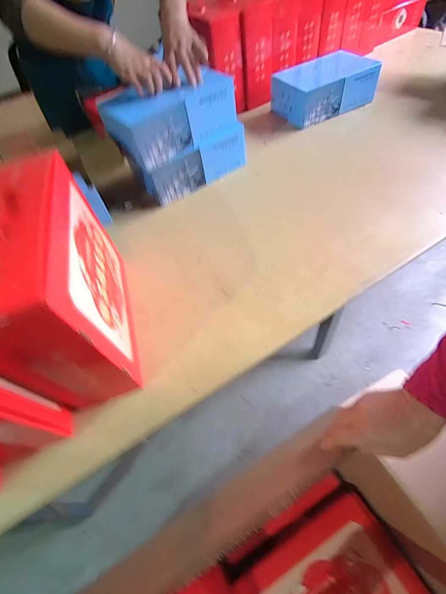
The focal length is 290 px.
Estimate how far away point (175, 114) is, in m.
0.69
